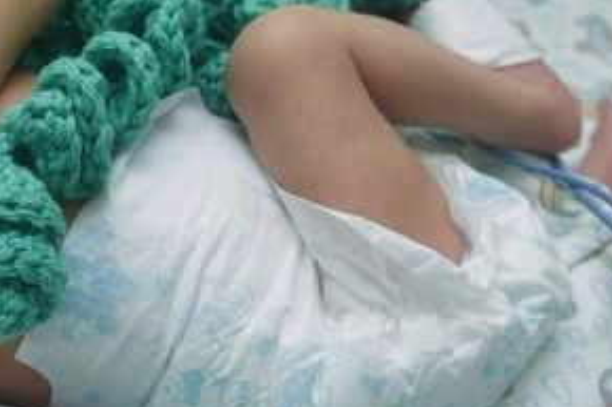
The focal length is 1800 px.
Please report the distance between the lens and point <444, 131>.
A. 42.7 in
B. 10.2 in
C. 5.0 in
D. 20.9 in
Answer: D
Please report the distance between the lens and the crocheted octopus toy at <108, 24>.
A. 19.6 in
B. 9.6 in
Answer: A
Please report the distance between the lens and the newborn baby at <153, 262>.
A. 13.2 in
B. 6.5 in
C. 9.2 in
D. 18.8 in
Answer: D
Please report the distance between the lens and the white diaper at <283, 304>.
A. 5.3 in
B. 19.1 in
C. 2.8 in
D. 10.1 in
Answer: B
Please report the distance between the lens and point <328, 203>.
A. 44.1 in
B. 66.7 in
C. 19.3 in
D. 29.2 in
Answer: C
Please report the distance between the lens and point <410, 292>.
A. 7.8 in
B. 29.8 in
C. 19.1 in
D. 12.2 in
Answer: C
